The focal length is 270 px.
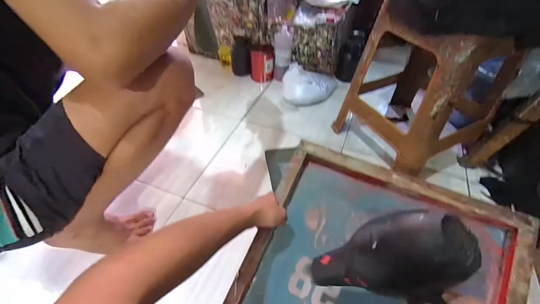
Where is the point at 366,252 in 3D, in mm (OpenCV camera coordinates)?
(104, 108, 292)

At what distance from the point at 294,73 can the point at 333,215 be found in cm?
74.7

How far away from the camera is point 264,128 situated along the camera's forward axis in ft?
3.372

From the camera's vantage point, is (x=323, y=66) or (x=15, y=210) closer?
(x=15, y=210)

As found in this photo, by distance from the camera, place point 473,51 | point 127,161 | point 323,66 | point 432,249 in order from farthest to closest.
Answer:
point 323,66
point 473,51
point 127,161
point 432,249

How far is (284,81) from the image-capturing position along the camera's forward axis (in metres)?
1.165

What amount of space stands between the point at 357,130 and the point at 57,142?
91.0 centimetres

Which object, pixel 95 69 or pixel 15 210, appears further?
pixel 15 210

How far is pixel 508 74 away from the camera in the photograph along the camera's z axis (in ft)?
2.448

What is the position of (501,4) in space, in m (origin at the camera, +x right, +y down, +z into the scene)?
(0.440, -0.280, 0.516)

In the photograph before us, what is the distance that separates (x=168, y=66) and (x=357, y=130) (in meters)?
0.776

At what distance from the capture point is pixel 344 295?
514 mm

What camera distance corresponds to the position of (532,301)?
0.646 meters

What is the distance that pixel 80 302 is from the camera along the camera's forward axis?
203 millimetres

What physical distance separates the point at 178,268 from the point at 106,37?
0.283 meters

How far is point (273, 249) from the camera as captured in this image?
0.569 metres

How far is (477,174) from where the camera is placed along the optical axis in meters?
0.911

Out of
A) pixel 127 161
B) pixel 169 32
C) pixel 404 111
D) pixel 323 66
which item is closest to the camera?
pixel 169 32

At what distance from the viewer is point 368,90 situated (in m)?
1.197

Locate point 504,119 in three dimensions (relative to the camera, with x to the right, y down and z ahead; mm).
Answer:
(683, -95, 791)

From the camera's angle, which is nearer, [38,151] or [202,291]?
[38,151]

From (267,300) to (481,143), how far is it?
0.828 m

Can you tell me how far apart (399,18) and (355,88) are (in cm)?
25.3
